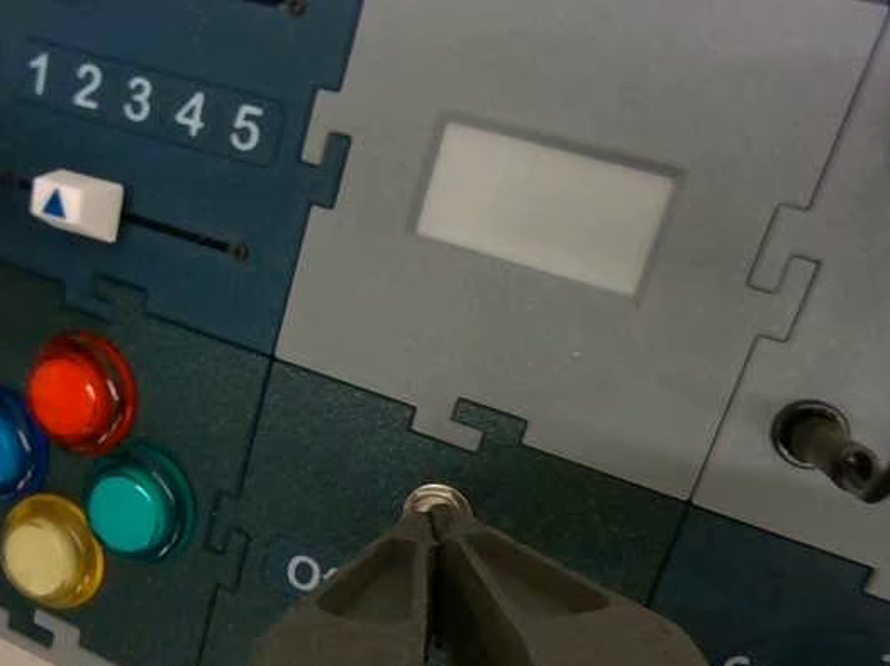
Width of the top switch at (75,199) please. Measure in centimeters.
~1.4 cm
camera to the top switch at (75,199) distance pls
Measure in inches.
~6.6 in
